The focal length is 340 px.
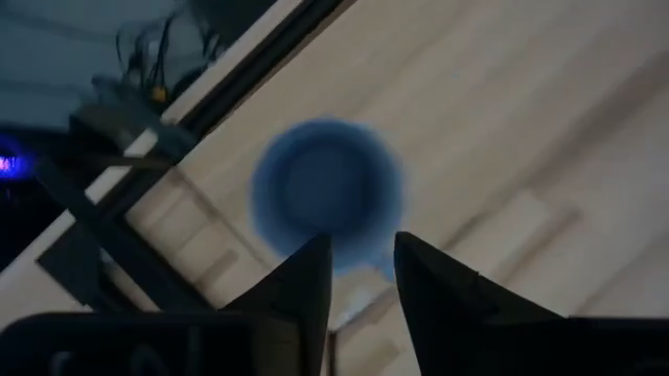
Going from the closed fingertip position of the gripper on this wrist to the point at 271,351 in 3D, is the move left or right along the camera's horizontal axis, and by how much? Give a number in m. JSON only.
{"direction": "left", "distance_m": 0.018}

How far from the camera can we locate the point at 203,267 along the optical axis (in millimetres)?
332

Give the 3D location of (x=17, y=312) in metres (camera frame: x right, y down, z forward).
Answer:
(-0.300, 0.114, 0.315)

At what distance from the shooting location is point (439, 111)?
282mm

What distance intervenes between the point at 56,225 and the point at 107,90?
0.456 ft

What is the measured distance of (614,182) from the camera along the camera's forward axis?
1.102 feet

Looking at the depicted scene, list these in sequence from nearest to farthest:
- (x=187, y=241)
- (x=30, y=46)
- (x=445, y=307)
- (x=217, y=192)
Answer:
(x=445, y=307) → (x=217, y=192) → (x=187, y=241) → (x=30, y=46)

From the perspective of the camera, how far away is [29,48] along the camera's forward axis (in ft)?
3.382

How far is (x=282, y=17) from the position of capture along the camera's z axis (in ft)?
0.980

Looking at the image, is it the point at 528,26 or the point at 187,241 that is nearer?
the point at 528,26

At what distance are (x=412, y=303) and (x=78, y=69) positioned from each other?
1.324 m

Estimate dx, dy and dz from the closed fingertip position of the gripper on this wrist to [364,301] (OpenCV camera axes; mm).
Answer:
(13, 75, 180)

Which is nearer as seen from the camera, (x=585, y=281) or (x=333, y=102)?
(x=333, y=102)

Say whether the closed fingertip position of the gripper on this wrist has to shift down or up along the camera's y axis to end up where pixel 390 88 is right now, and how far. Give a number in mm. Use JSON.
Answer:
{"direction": "up", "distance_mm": 104}

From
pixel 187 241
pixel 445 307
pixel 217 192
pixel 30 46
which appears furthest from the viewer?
pixel 30 46

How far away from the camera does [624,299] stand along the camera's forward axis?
0.345m

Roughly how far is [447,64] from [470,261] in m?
0.190

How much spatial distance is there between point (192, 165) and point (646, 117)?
0.432 metres

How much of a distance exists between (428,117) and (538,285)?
21.2 centimetres

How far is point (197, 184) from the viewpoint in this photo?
0.909 ft

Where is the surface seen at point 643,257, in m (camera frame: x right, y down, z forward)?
(0.313, 0.068, 0.342)

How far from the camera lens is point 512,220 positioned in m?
0.335

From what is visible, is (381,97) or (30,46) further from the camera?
(30,46)

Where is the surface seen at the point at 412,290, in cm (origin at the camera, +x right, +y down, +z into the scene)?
(1.9, 2.5, 8.6)

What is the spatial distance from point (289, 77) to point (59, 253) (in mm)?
266

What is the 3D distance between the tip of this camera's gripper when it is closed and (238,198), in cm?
19.3

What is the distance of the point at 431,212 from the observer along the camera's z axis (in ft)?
0.938
